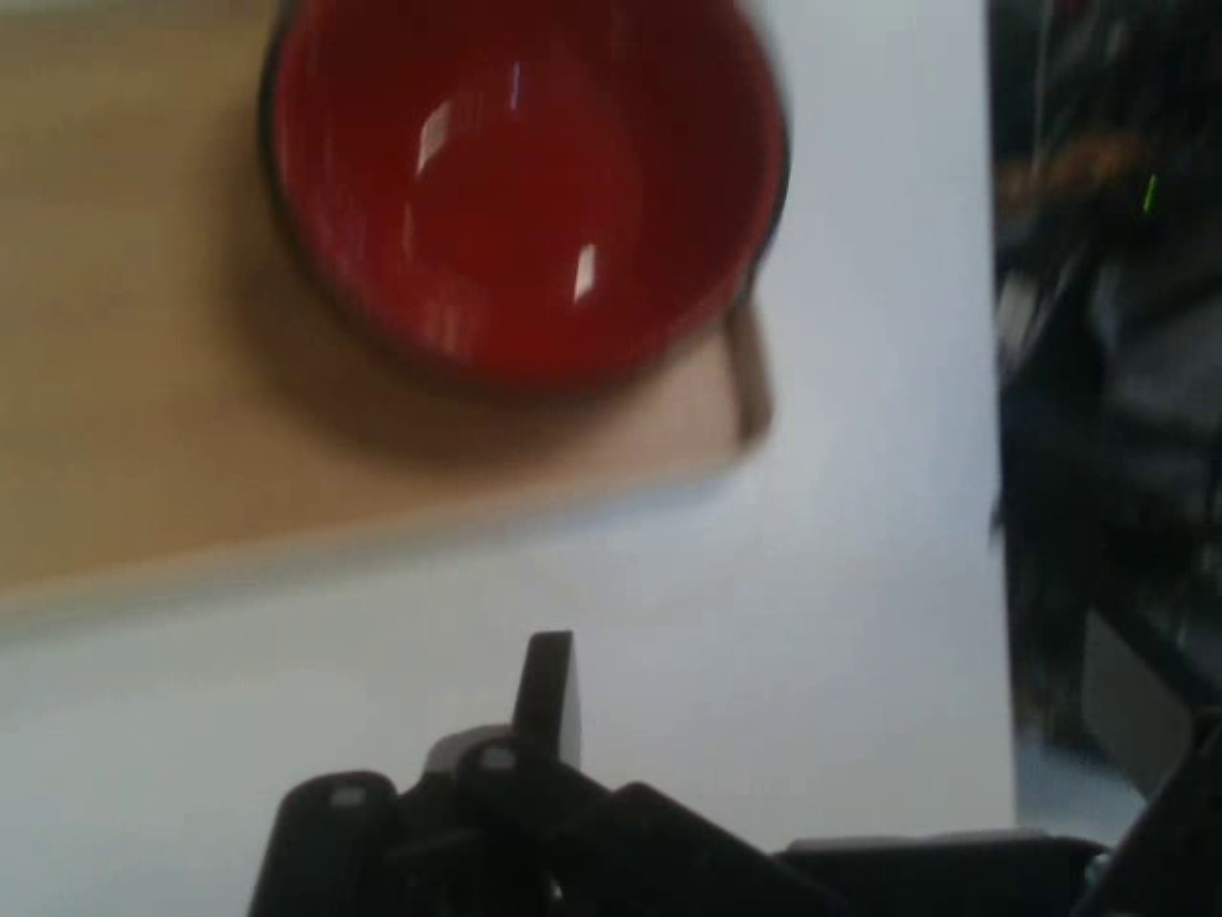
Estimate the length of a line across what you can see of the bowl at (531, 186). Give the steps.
Real size: about 14.8 cm
Edges: (275, 195), (783, 195)
Size in pixels = 783 - 275 = 508 px
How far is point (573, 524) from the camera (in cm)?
39.2
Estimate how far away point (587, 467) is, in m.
0.39
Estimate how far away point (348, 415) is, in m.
0.38
